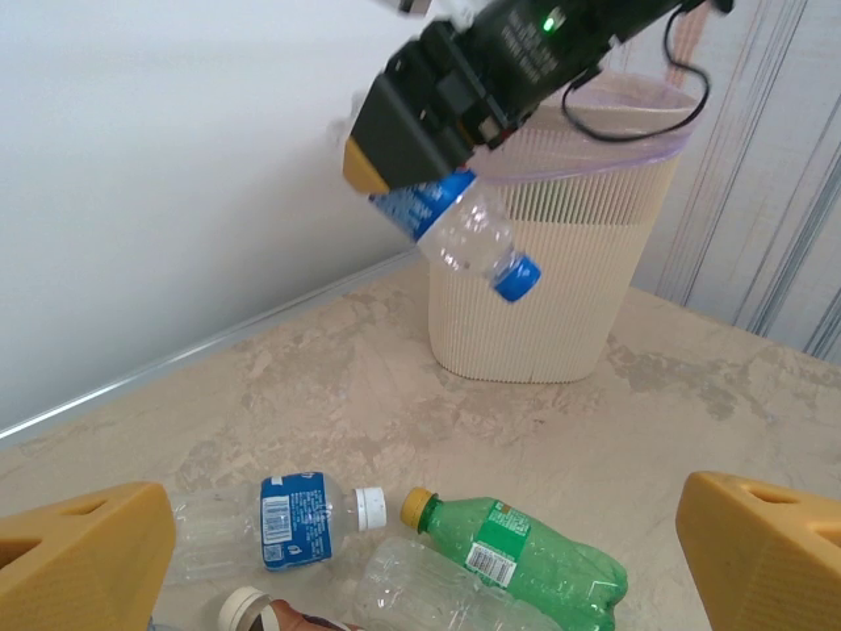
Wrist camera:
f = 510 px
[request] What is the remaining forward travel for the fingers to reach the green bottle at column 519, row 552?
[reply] about 16.6 cm
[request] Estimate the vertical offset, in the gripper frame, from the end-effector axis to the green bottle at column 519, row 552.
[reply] down by 22.1 cm
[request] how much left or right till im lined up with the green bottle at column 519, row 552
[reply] right by 6.7 cm
